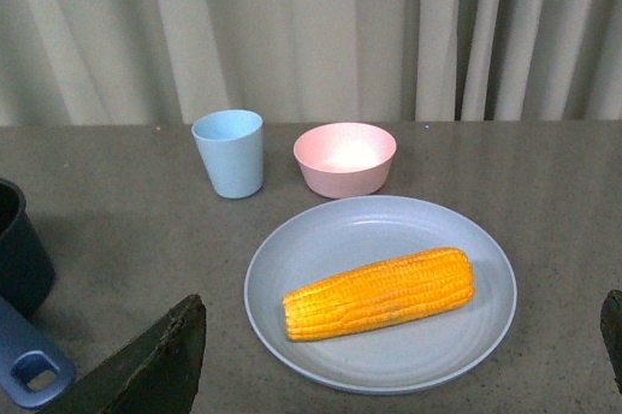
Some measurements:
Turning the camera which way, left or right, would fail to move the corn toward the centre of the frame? left
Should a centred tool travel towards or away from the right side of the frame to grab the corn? towards
